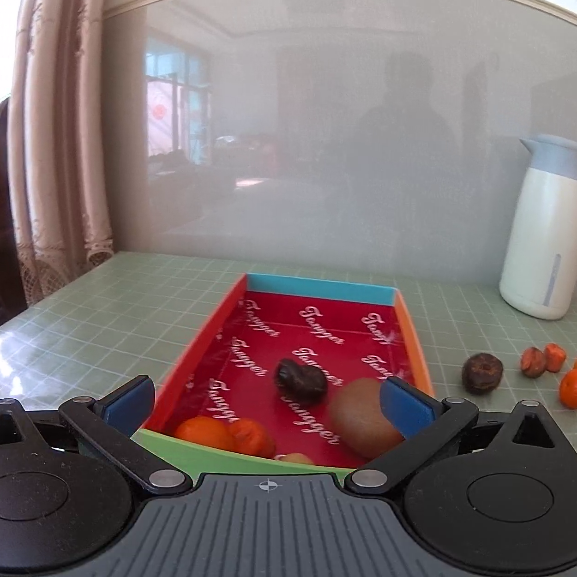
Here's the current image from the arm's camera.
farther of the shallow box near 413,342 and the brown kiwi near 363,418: shallow box
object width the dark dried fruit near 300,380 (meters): 0.043
